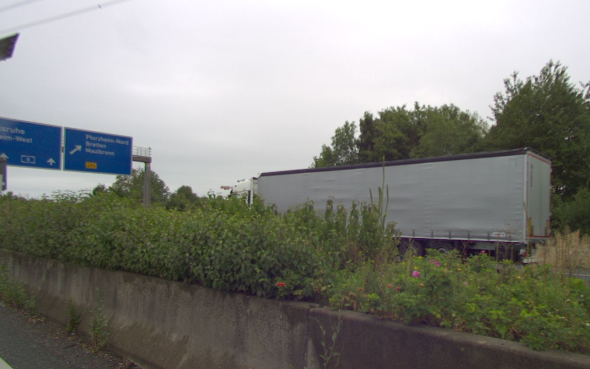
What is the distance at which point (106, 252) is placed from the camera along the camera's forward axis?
17.8ft

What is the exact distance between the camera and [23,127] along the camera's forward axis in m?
43.8

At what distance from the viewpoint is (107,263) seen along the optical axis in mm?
5435

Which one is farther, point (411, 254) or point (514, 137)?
point (514, 137)

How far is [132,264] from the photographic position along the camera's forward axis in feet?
16.4

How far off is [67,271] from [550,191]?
41.3 feet

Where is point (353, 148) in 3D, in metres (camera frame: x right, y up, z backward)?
(5.79, 3.38, -42.45)

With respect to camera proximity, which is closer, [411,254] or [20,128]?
[411,254]

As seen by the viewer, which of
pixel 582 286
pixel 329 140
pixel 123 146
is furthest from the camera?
pixel 123 146

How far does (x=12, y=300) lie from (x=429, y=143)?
2754 centimetres

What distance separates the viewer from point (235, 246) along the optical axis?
3.47 meters

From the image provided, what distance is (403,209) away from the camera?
644 inches

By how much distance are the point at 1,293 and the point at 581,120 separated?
91.9 ft

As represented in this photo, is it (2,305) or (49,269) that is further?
(2,305)

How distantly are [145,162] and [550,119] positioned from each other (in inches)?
1664

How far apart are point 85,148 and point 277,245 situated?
49.4m

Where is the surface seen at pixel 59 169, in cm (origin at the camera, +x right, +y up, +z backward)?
(-2308, 134, -4600)

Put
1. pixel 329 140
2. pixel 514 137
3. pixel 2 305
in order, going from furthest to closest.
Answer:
pixel 329 140 → pixel 514 137 → pixel 2 305

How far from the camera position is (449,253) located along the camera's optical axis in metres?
4.29

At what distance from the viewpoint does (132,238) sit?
502 cm

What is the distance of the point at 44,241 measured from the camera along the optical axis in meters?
7.37

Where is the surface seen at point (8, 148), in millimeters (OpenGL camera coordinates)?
(-26067, 3074, -43299)

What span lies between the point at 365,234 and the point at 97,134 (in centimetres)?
4881
